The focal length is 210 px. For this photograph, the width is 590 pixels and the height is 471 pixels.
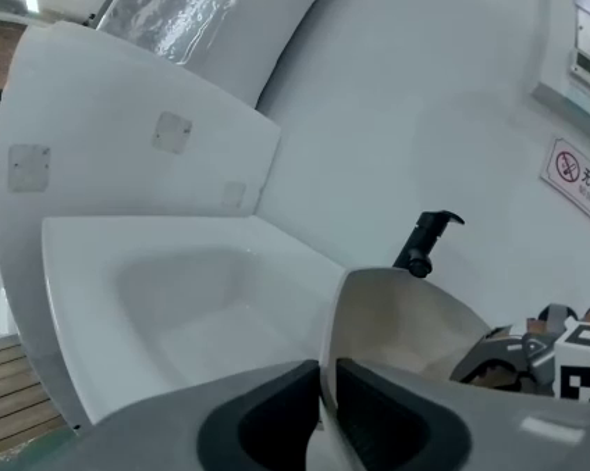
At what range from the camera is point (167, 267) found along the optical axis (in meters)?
0.243

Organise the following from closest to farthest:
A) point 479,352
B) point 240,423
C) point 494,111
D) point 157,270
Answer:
1. point 240,423
2. point 479,352
3. point 157,270
4. point 494,111

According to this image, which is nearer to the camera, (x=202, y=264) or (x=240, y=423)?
(x=240, y=423)

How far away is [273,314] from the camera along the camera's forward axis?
341 millimetres

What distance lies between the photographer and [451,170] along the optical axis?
1.084ft

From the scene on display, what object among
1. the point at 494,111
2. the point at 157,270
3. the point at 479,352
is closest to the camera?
the point at 479,352

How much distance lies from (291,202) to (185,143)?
0.823ft

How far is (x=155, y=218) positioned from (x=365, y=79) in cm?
49.8

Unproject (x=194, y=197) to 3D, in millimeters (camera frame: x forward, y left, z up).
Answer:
(389, 191, 73)

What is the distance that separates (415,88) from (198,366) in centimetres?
62.2

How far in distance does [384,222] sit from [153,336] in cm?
43.0

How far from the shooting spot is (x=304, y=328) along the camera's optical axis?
317 millimetres

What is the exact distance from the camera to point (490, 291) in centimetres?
29.2

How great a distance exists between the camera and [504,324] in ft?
0.893

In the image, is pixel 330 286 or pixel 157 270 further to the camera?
pixel 330 286

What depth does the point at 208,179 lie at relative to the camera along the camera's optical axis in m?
0.398

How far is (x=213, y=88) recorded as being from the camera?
1.081 feet

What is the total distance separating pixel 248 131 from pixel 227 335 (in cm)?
39.0

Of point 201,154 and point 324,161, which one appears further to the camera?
point 324,161

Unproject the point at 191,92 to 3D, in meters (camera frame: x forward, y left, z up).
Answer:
(0.301, 0.173, 0.233)

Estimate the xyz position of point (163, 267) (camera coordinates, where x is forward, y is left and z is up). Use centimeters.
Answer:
(23.8, 16.0, -3.6)

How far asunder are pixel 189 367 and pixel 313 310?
0.191 metres

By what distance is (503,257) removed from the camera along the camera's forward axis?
0.282 meters
